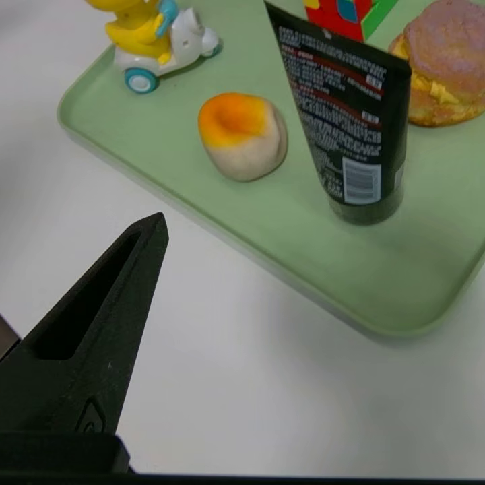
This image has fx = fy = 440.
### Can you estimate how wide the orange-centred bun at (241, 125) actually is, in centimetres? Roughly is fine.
about 6 cm

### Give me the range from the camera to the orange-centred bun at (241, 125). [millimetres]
about 293 mm

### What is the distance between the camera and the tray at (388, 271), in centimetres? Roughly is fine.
about 26 cm

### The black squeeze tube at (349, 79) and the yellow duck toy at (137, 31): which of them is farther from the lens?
the yellow duck toy

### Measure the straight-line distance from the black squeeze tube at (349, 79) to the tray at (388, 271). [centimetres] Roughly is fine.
about 12 cm

